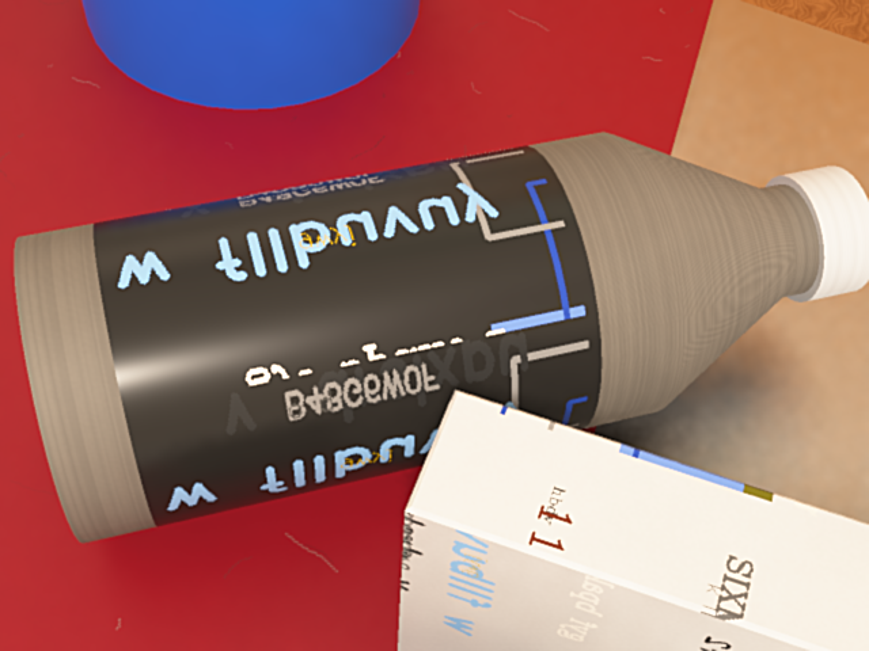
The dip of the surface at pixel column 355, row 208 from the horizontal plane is 12 degrees.
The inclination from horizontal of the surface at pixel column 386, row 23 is 90 degrees.
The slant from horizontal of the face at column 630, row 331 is 56 degrees.
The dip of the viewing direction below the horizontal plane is 55 degrees.
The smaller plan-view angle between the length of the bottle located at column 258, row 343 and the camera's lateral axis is 16 degrees.
